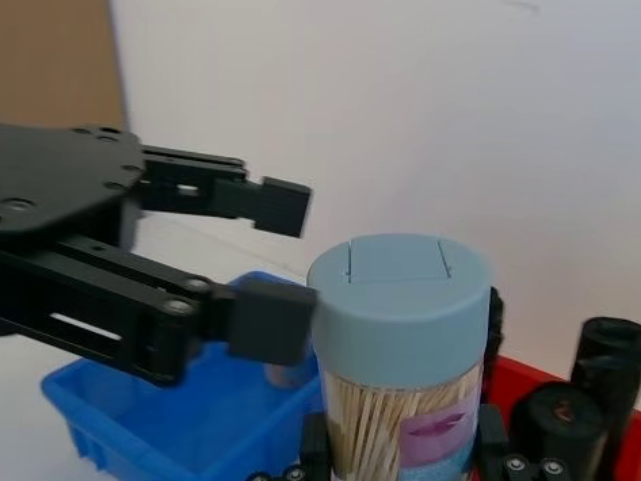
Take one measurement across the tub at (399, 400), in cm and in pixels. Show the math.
Actual size ≈ 4.2 cm
Edges: (321, 385), (481, 385)
Size in pixels = 481 − 321 = 160 px
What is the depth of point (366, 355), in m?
0.124
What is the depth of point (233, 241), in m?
0.771
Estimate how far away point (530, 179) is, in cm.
50.2
